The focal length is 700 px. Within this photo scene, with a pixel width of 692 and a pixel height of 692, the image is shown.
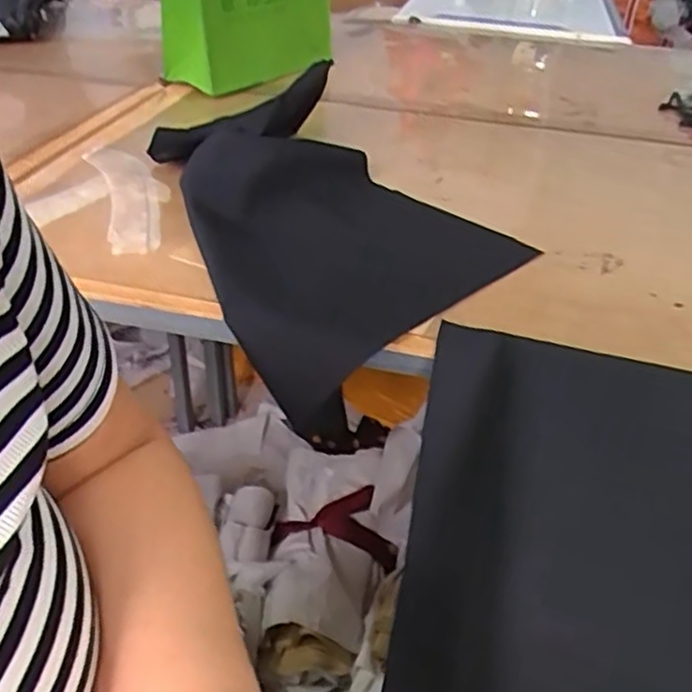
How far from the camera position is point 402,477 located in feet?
3.743

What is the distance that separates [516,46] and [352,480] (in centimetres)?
107.2

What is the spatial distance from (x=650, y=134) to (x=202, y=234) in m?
0.717

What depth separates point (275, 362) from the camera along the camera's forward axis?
56.7cm

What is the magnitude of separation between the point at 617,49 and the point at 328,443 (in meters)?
0.966

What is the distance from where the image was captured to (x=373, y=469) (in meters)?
1.234

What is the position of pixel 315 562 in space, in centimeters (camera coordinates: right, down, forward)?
(-4.7, 33.7, 108.3)

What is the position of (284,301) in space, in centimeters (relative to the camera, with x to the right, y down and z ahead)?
(-5.2, -3.8, 58.6)

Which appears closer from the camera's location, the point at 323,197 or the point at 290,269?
the point at 290,269

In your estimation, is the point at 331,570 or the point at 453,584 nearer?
the point at 453,584

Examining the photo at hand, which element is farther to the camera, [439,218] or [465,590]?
[439,218]

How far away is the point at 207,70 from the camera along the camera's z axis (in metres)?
1.016

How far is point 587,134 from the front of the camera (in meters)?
0.992

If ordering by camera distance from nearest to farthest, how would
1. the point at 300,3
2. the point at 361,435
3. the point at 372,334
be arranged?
the point at 372,334 → the point at 300,3 → the point at 361,435

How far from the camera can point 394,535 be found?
1.163 m

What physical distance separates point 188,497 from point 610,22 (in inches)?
68.85

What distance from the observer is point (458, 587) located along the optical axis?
16.31 inches

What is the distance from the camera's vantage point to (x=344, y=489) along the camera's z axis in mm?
1206

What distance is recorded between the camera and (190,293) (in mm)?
608

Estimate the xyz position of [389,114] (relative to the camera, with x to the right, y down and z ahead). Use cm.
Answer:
(6.1, -32.4, 97.5)

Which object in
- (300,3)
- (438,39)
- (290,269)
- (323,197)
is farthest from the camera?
(438,39)

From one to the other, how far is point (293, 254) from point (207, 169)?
15.5cm

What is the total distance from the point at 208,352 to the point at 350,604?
0.598 metres
